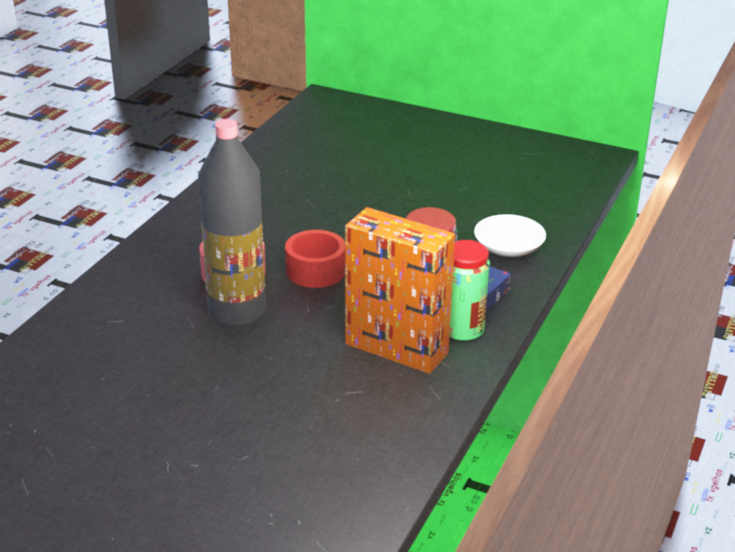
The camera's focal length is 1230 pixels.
1. Check if the bowl at x=509, y=235 is closer to camera than the jar at x=469, y=290.
no
2. Check if pixel x=423, y=318 is closer to camera than pixel x=710, y=24.
yes
3. Check if pixel x=230, y=163 is closer to camera than pixel x=641, y=144.
yes
4. Check if pixel x=504, y=24 is closer to camera than the box at x=398, y=289.
no
5. distance from camera to pixel x=202, y=231 in m? Answer in a sentence.
The distance between the lens and pixel x=202, y=231 is 1.79 metres.
6. Estimate the camera's range to pixel x=218, y=177. Use m. Answer in a sentence.
Pixel x=218, y=177 lies at roughly 1.72 metres from the camera.
7. Find the distance between the bowl at x=509, y=235 and the box at x=398, y=289. Use m. Answer in a sentence.
The real-world distance between the bowl at x=509, y=235 and the box at x=398, y=289 is approximately 0.42 metres.
8. distance from the jar at x=469, y=290 to pixel x=218, y=177 in m? Answer in a sentence.
The distance from the jar at x=469, y=290 to pixel x=218, y=177 is 0.39 metres.
